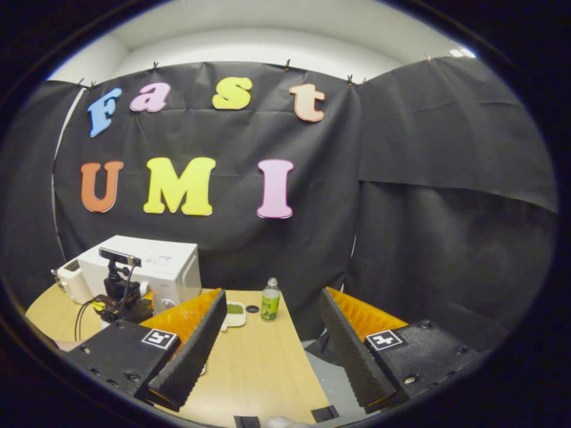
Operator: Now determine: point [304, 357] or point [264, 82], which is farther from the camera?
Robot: Point [264, 82].
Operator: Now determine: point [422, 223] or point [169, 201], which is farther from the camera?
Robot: Point [169, 201].
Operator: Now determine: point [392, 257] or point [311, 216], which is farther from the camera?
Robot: Point [311, 216].
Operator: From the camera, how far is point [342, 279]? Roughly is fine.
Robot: About 102 centimetres.
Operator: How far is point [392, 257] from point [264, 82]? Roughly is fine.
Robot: About 116 centimetres.
